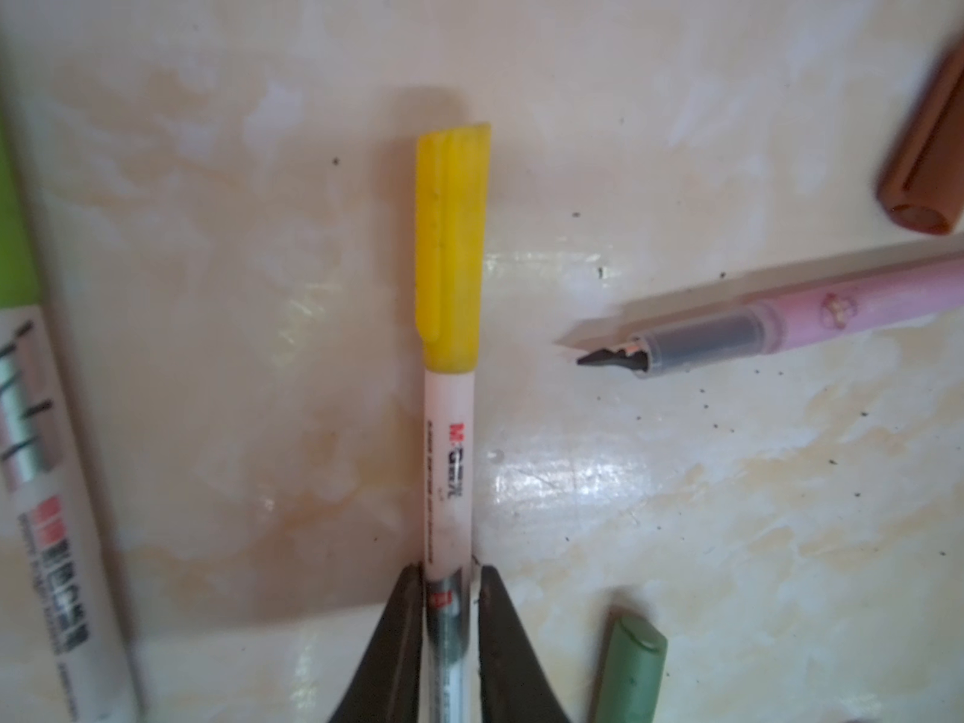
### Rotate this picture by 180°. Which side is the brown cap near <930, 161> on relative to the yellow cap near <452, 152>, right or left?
left

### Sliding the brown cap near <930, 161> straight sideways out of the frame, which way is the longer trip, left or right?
left

